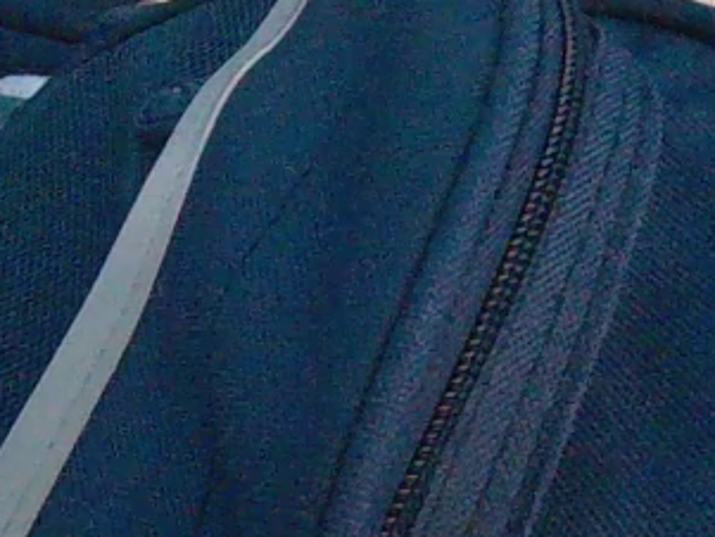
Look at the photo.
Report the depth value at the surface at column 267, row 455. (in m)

Roughly 0.101m

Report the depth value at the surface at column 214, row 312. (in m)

Roughly 0.118m

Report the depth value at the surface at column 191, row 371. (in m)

Roughly 0.118m

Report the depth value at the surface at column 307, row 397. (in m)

Roughly 0.100m

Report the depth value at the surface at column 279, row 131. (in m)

Roughly 0.128m

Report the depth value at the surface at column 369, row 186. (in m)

Roughly 0.111m

